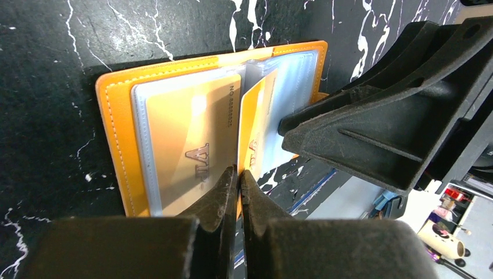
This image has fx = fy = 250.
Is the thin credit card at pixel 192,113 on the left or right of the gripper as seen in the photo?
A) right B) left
B
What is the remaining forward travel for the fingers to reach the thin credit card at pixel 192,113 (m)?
0.009 metres
